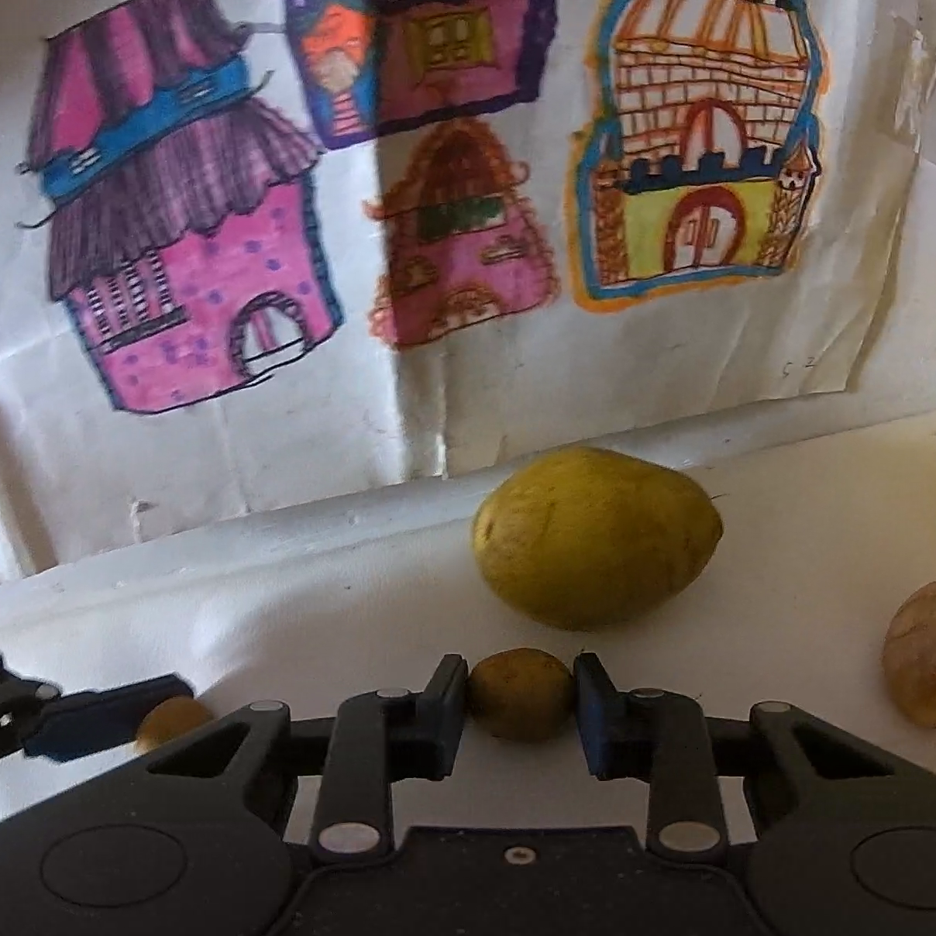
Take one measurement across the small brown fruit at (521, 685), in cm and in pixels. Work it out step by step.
True span ≈ 2.3 cm
Edges: (521, 648), (521, 743)
Apparent span = 743 - 648 = 95 px
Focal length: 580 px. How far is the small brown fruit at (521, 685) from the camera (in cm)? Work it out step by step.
Distance from the camera = focal length × true span / apparent span = 580 × 2.3 / 95 = 14.0 cm
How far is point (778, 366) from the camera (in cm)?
19.8
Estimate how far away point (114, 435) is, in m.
0.135
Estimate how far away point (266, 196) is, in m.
0.107
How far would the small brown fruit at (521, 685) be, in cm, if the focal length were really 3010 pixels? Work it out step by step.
Distance from the camera = focal length × true span / apparent span = 3010 × 2.3 / 95 = 72.9 cm
